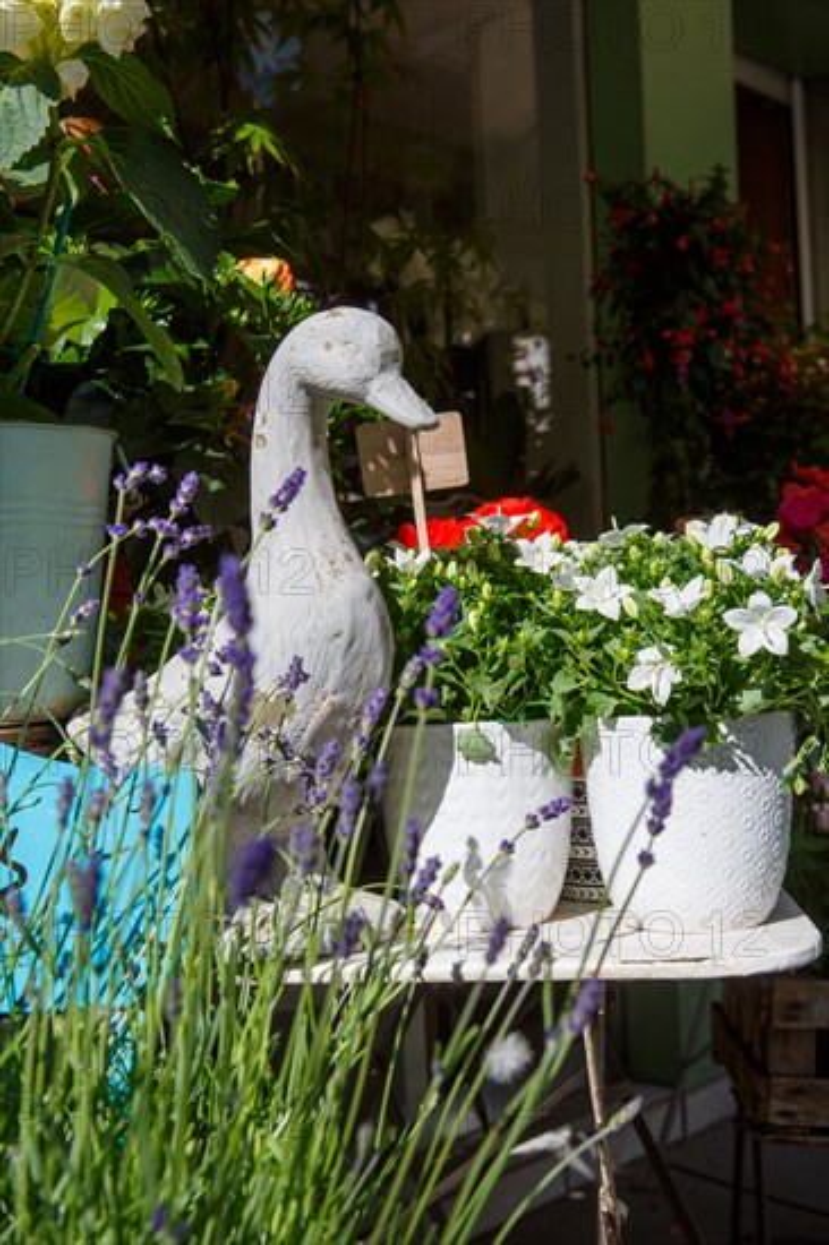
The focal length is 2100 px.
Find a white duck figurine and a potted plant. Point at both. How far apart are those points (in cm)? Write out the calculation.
White duck figurine: pixel (302, 562), depth: about 137.4 cm
Potted plant: pixel (483, 711), depth: about 139.8 cm
Gap in the image plane: about 15.5 cm
Depth gap = 139.8 - 137.4 = 2.4 cm
Straight-line distance = sqrt(gap in the image plane^2 + depth gap^2) = sqrt(15.5^2 + 2.4^2) = 15.7 cm
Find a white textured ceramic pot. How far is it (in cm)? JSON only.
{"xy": [698, 827], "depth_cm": 137.2}
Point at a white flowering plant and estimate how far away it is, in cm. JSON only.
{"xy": [488, 607], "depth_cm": 141.0}
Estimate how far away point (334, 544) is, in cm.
138.7
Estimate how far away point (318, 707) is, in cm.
135.9
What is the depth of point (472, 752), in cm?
138.4
